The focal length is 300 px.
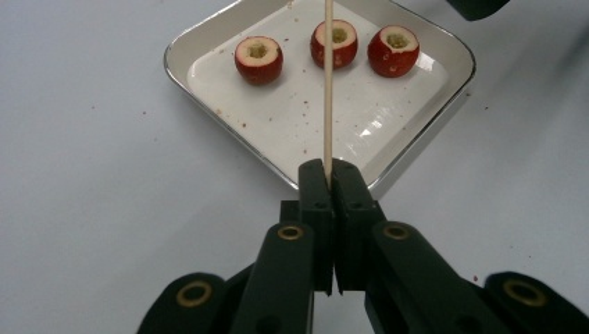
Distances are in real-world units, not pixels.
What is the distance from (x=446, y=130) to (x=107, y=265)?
0.19 meters

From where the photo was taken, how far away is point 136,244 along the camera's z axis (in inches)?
5.60

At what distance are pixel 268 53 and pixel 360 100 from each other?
0.203ft

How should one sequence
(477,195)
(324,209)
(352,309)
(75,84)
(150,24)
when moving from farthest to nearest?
(150,24) > (75,84) > (477,195) > (352,309) > (324,209)

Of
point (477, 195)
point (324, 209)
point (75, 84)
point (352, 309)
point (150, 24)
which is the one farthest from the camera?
point (150, 24)

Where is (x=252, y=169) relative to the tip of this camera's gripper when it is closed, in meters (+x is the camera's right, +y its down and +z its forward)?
(-0.033, -0.005, 0.051)

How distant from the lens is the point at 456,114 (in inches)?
7.28

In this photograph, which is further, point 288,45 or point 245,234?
point 288,45

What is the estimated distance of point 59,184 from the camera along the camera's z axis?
0.513 ft

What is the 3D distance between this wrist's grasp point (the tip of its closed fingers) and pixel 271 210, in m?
0.05

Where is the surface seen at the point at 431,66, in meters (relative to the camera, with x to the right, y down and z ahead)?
(0.093, -0.067, 0.201)

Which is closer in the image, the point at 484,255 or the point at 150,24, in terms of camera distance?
the point at 484,255

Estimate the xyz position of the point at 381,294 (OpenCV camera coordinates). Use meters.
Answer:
(0.019, 0.028, 0.066)

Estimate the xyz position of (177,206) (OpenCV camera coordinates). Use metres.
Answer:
(-0.059, 0.020, 0.152)

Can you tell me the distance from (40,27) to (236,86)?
0.518ft

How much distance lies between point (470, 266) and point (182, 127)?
6.59 inches

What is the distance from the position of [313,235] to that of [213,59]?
0.551ft

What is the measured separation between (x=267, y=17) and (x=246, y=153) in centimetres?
11.6

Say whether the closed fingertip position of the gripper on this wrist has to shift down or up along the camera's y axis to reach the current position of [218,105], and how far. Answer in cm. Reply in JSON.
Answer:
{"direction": "up", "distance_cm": 4.3}

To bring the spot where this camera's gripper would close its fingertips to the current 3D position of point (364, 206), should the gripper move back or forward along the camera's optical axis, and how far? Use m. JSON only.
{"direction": "back", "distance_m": 0.038}

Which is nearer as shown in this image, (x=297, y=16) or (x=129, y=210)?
(x=129, y=210)

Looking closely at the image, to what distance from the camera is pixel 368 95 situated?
0.19 m

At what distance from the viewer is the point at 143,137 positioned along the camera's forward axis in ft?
0.56

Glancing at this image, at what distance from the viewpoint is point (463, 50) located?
188 millimetres

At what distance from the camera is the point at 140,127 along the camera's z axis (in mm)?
175

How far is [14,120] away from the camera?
0.576 ft

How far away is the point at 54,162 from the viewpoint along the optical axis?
163mm
